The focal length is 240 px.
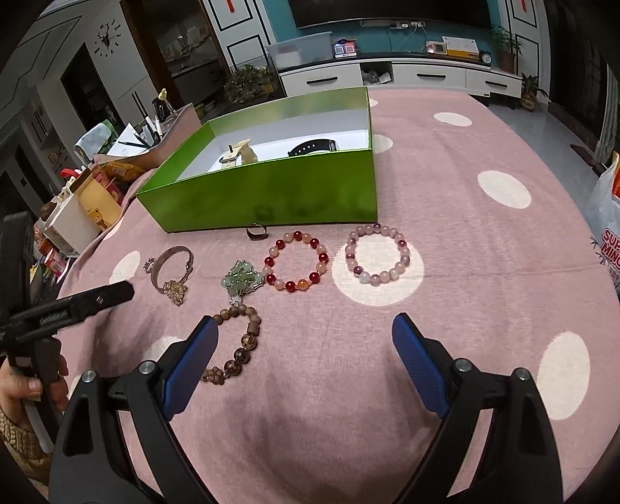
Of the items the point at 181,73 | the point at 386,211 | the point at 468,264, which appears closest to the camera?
the point at 468,264

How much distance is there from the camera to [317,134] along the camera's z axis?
34.6cm

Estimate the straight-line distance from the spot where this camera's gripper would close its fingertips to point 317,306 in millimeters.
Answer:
44

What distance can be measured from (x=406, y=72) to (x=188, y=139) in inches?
68.09

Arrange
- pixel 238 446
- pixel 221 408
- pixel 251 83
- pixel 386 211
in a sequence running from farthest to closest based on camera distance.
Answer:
pixel 251 83
pixel 386 211
pixel 221 408
pixel 238 446

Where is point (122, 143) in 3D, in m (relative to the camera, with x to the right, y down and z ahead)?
(-0.413, -0.244, 0.373)

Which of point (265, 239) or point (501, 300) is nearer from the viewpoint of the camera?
point (501, 300)

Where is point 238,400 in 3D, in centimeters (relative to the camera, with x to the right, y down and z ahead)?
(-4.7, 10.3, 13.8)

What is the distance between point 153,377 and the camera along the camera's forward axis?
61 millimetres

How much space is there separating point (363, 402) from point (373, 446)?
0.100 feet

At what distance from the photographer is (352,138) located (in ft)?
1.025

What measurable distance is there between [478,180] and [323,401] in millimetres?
264

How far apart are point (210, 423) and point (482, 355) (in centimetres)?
19.3

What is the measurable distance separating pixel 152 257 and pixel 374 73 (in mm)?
1895

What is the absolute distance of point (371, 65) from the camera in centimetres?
134.3

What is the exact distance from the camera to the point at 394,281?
0.550 feet

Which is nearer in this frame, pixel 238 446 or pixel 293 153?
pixel 238 446

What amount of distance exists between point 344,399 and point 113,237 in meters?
0.464

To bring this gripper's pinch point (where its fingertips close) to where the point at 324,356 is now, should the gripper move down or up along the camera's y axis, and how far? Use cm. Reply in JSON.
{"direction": "down", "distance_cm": 3.2}

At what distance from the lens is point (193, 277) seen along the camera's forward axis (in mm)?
224

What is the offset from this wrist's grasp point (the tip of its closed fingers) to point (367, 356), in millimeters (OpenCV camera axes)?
(38, 30, 11)

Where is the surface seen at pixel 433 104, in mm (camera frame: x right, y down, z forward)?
(250, -291, 356)

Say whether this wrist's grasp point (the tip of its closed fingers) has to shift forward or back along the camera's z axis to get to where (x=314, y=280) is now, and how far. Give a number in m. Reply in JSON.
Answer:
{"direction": "forward", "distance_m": 0.054}

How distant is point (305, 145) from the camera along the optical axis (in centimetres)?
29.7

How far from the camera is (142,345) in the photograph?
0.184 m

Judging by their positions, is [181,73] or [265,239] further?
[181,73]

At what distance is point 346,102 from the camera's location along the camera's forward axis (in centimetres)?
29.4
